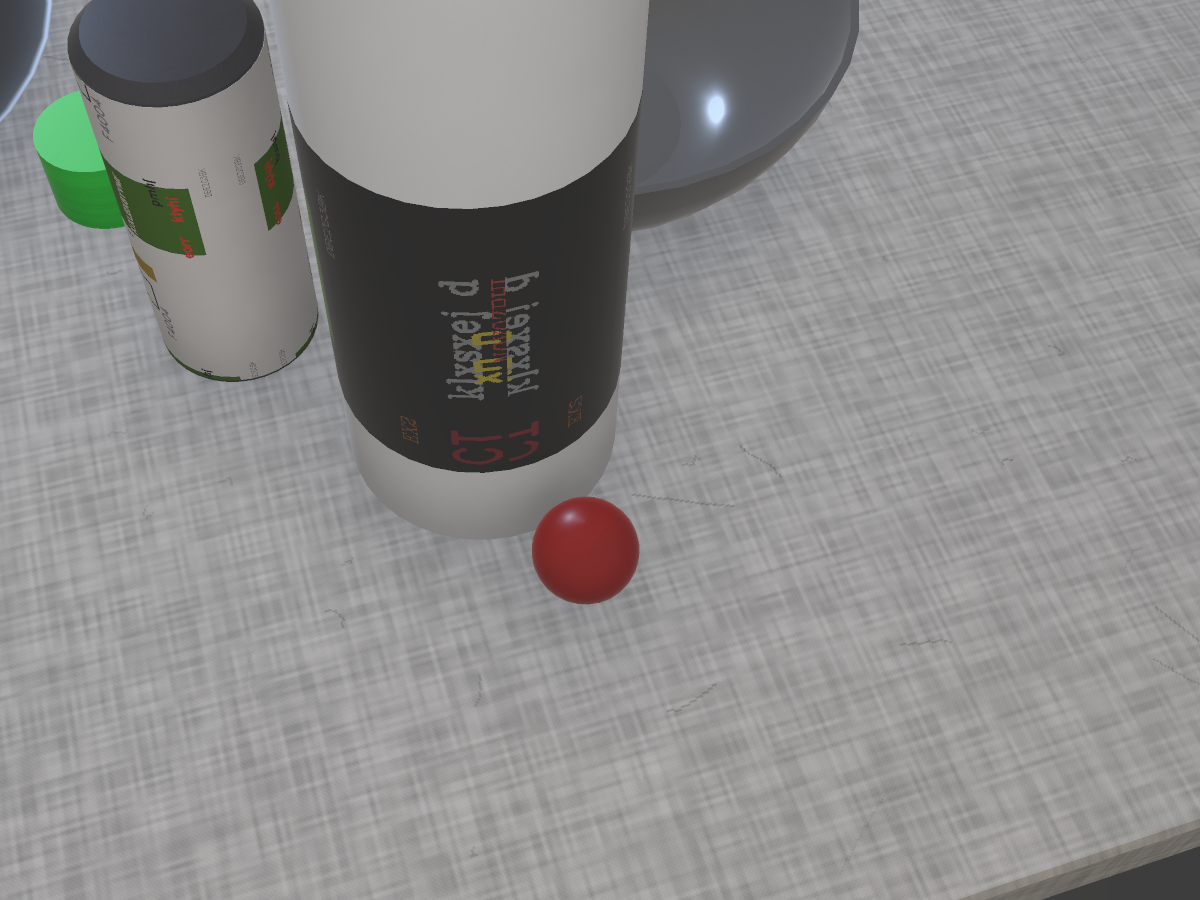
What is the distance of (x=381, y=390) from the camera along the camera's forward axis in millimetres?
431

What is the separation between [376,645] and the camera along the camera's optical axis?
1.524 feet

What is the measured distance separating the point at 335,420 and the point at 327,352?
0.028m

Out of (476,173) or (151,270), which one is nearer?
(476,173)

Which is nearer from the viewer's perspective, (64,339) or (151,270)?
(151,270)

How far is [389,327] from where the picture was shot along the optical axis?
0.401m

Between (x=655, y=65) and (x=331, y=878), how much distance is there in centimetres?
33.5

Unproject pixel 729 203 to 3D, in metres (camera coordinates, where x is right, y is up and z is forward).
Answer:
(0.048, 0.091, 0.568)

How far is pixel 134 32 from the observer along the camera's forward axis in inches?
16.31

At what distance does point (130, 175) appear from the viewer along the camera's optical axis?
1.419ft

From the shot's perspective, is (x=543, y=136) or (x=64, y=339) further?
(x=64, y=339)

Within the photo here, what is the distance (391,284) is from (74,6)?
30.8 cm

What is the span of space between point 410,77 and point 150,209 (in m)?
0.149

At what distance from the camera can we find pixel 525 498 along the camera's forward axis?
0.470 metres

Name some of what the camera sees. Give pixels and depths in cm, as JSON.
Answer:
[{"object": "ball", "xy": [585, 550], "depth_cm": 45.0}]

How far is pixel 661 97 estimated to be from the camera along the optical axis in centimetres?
59.1

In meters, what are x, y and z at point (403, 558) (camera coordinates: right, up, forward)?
(-0.062, -0.034, 0.481)

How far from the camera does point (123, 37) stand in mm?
413
